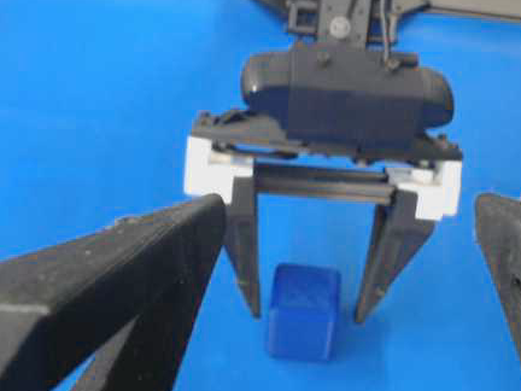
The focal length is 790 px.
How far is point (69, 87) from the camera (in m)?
0.616
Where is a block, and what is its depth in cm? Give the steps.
Position in the image: (302, 317)
Opposite edges: (297, 358), (309, 265)
Size in pixels = sqrt((309 - 297)^2 + (358 - 265)^2) = 94 px
Real size ≈ 5.4 cm
Distance = focal length * real size / size in pixels = 790 * 5.4 / 94 = 45.4 cm
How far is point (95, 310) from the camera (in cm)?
9.9
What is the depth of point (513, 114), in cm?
68.5
